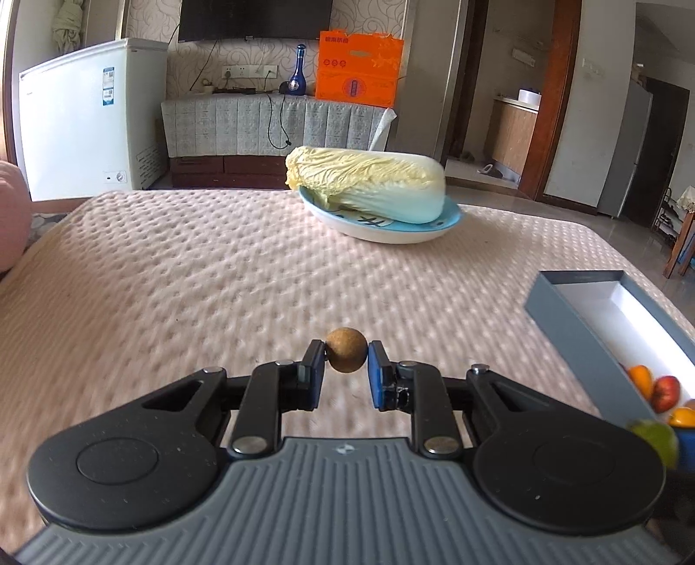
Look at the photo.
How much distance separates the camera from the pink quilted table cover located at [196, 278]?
0.262 meters
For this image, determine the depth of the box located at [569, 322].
0.220 meters
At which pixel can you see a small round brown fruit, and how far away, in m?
[346, 355], 0.141 meters
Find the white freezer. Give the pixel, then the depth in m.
[87, 117], 1.079 meters
